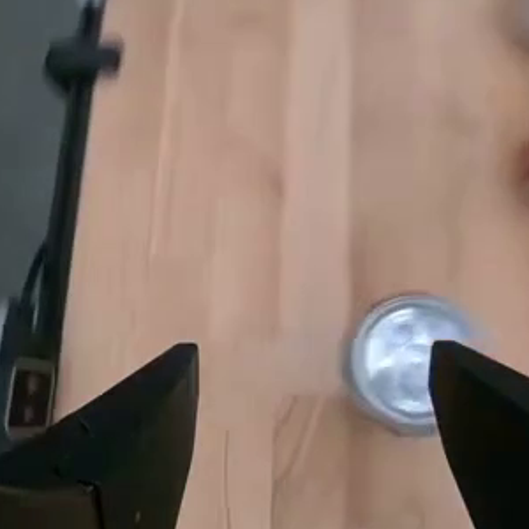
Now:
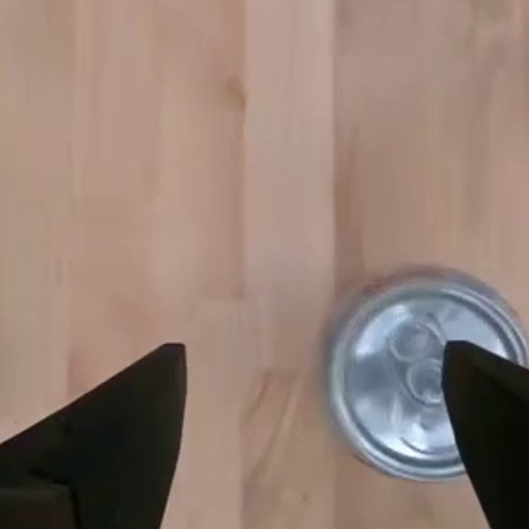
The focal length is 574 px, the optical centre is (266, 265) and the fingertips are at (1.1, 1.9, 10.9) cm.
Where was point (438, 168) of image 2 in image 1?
[428, 242]
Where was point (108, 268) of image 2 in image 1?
[173, 313]
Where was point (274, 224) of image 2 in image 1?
[303, 281]
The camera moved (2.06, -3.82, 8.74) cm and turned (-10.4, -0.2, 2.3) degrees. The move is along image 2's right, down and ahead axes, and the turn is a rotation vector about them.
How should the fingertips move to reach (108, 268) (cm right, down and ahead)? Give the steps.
Match in image 1: (173, 313)
Lens distortion: small
With the camera's turn undone = (173, 313) rotated by (10.4, 0.2, -2.3) degrees = (175, 212)
Disparity in x = 175 - 108 = 67 px
Pixels from centre = 175 - 266 = -91 px
Depth = (focal length * move right - pixels from centre * move ahead) / disparity = (574 * 2.06 - (-91) * 8.74) / 67 = (1182.44 - (-795.34)) / 67 = 1977.78 / 67 = 29.5 cm
Right of the camera = (x - centre x) * depth / focal length = (108 - 266) * 29.5 / 574 = -8.1 cm
Down from the camera = (y - centre y) * depth / focal length = (268 - 265) * 29.5 / 574 = 0.2 cm
From the fingertips = (right, down, depth) - fingertips = (-8.1, 0.2, 29.5) - (1.1, 1.9, 10.9) = (-9.2, -1.7, 18.6) cm
Between the fingers? no
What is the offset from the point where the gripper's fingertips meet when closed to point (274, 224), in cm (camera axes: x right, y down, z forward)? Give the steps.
Match in image 1: (303, 281)
Lens distortion: small
With the camera's turn undone = (303, 281) rotated by (10.4, 0.2, -2.3) degrees = (304, 175)
Disparity in y = 175 - 224 = -49 px
Pixels from centre = 175 - 265 = -90 px
Depth = (focal length * move down - pixels from centre * move ahead) / disparity = (574 * (-3.82) - (-90) * 8.74) / (-49) = (-2192.68 - (-786.6)) / (-49) = -1406.08 / (-49) = 28.7 cm
Right of the camera = (x - centre x) * depth / focal length = (274 - 266) * 28.7 / 574 = 0.4 cm
Down from the camera = (y - centre y) * depth / focal length = (224 - 265) * 28.7 / 574 = -2.1 cm
From the fingertips = (right, down, depth) - fingertips = (0.4, -2.1, 28.7) - (1.1, 1.9, 10.9) = (-0.7, -4.0, 17.8) cm
Between the fingers? no
